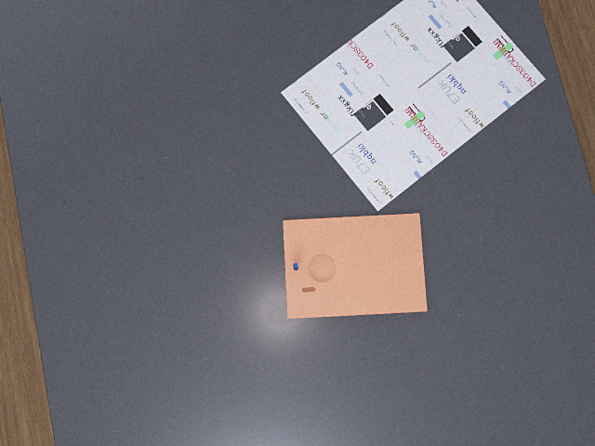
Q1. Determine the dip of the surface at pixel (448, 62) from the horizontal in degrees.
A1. 0

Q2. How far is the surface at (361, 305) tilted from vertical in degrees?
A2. 90

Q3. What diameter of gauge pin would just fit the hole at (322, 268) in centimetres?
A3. 4

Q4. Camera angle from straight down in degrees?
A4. 9

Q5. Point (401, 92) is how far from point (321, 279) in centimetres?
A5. 28

